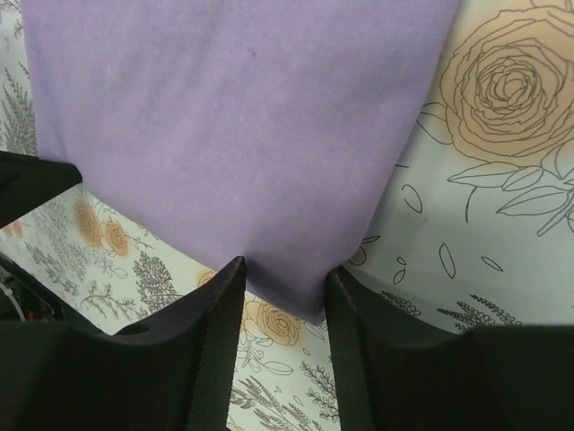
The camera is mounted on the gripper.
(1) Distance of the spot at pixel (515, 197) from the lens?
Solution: The spot at pixel (515, 197) appears at a camera distance of 104 millimeters.
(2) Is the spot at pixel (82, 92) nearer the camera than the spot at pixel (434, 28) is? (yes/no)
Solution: no
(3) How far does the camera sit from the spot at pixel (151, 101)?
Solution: The camera is separated from the spot at pixel (151, 101) by 169 millimeters.
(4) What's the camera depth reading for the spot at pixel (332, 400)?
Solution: From the viewpoint of this photo, the spot at pixel (332, 400) is 177 millimeters away.
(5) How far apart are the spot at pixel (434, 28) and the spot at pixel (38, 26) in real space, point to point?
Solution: Straight-line distance, the spot at pixel (434, 28) to the spot at pixel (38, 26): 220 millimeters.
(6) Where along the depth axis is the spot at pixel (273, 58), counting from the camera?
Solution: The camera is separated from the spot at pixel (273, 58) by 123 millimeters.
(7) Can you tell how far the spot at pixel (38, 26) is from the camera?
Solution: By my estimate, the spot at pixel (38, 26) is 201 millimeters from the camera.
